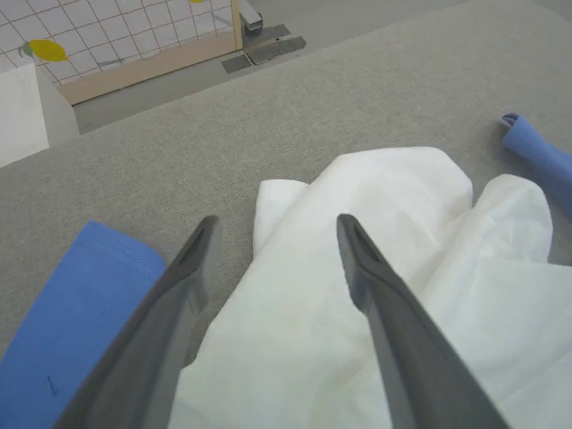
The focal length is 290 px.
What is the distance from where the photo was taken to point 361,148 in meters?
0.263

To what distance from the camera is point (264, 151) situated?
9.99 inches

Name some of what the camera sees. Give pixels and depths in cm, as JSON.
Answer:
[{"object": "garment", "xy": [423, 238], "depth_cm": 21.5}]

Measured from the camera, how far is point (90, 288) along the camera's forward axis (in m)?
0.182

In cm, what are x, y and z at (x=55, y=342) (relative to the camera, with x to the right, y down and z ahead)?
(-14.1, 7.9, 16.9)

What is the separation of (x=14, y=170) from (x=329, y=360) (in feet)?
0.973

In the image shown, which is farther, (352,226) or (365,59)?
(365,59)

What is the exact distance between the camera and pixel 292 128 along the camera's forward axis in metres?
0.266

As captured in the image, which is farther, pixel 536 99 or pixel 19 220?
pixel 536 99

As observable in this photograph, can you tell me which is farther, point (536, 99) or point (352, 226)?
point (536, 99)

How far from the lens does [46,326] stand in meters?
0.171

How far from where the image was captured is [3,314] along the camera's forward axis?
18.6cm

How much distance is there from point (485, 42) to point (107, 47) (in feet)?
2.413

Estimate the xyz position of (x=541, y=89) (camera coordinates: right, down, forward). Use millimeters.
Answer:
(284, -139, 323)

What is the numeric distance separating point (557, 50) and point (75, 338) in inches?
22.98

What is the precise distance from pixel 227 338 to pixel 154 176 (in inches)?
5.57

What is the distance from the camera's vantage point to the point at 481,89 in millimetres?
310

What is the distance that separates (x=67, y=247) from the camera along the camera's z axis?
0.679ft
